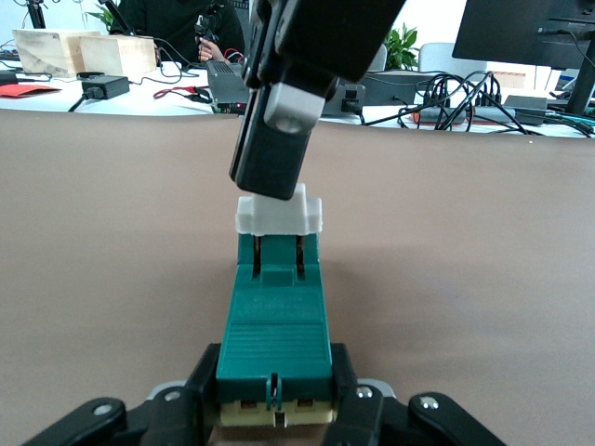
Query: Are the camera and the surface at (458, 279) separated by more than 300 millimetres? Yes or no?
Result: No.
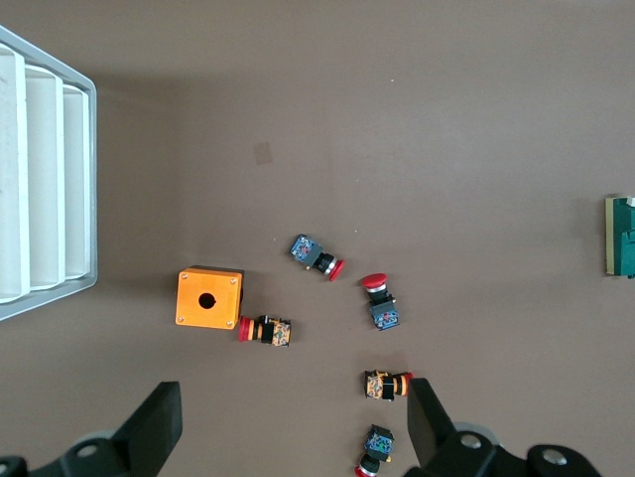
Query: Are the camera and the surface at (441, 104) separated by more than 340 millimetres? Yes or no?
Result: Yes.
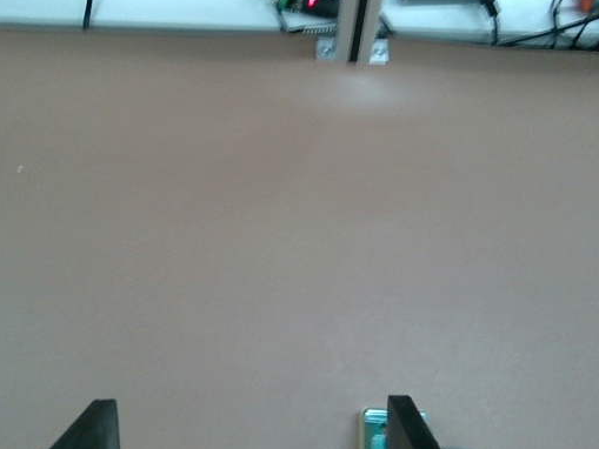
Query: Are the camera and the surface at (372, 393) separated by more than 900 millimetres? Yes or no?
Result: No.
